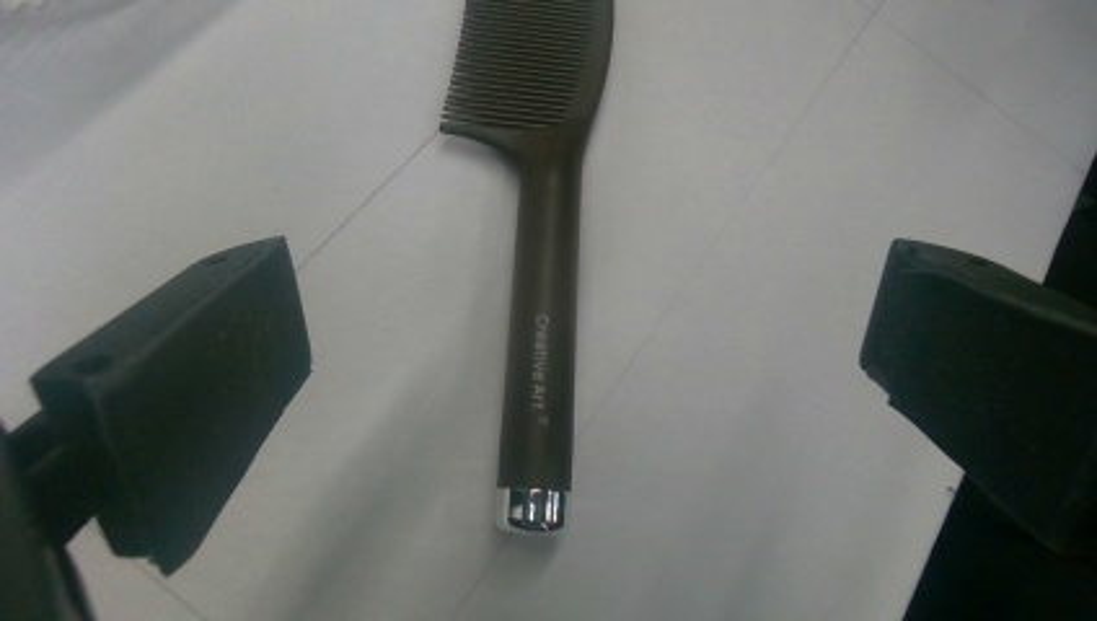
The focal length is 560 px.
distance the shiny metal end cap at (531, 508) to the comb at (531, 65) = 13.7 cm.
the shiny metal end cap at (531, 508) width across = 1.0 cm.
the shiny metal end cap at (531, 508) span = 1.6 cm.
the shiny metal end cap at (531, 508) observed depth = 13.8 cm.
